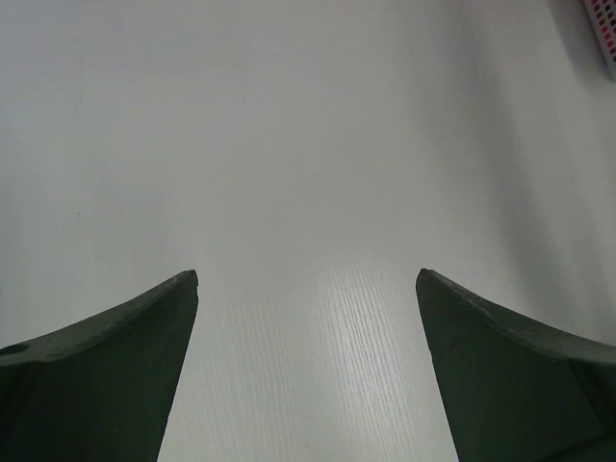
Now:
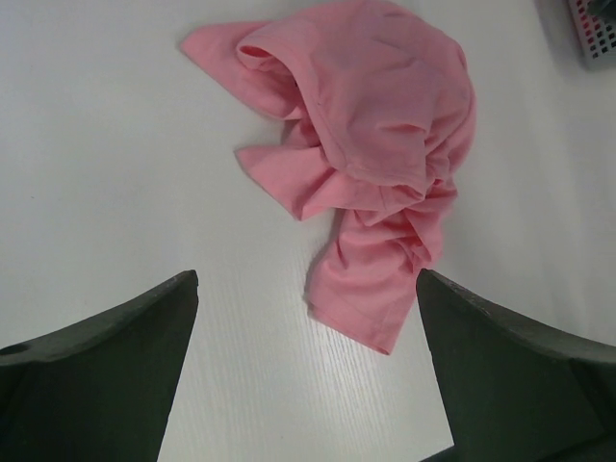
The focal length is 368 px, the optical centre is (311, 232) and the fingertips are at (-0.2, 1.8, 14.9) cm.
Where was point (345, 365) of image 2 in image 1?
[368, 374]
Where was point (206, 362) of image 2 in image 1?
[233, 368]
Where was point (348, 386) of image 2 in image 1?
[373, 396]
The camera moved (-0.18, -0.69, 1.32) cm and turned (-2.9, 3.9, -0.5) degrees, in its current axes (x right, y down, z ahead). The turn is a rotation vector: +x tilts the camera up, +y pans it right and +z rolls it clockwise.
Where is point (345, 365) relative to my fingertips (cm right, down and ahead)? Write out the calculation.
Same point in image 1: (368, 374)
Lens distortion: small, but there's too little parallax to triangulate reliably
Depth: about 35.5 cm
Right of the camera = (x - centre x) * depth / focal length = (345 - 311) * 35.5 / 368 = 3.3 cm
Down from the camera = (y - centre y) * depth / focal length = (365 - 232) * 35.5 / 368 = 12.8 cm
From the fingertips = (right, down, depth) - fingertips = (3.3, 12.8, 35.5) - (-0.2, 1.8, 14.9) = (3.5, 11.0, 20.6) cm
Is that point where the fingertips would close? no
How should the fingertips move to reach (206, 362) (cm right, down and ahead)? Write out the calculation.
Same point in image 1: (233, 368)
Lens distortion: small, but there's too little parallax to triangulate reliably
Depth: about 31.7 cm
Right of the camera: about -9.2 cm
Down from the camera: about 11.3 cm
From the fingertips = (right, down, depth) - fingertips = (-9.2, 11.3, 31.7) - (-0.2, 1.8, 14.9) = (-9.0, 9.5, 16.8) cm
Is that point where the fingertips would close? no
